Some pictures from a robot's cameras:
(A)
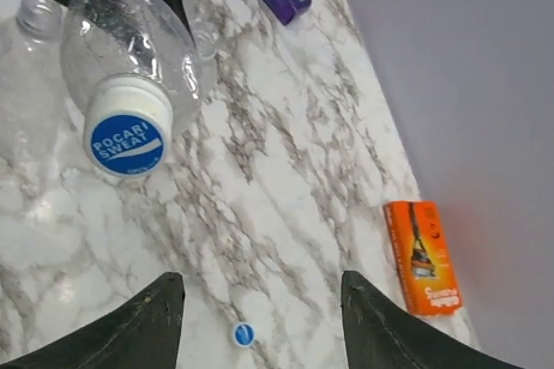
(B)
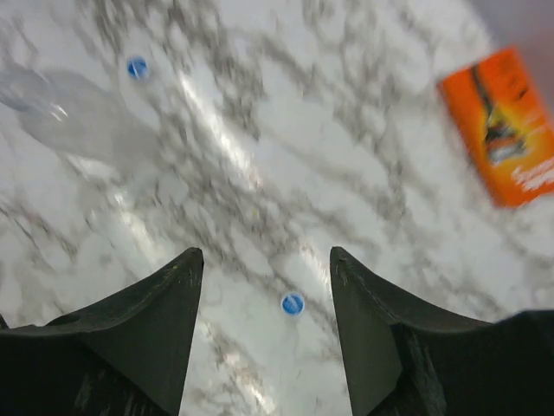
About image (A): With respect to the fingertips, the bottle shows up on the left side of the frame.
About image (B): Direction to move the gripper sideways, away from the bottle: right.
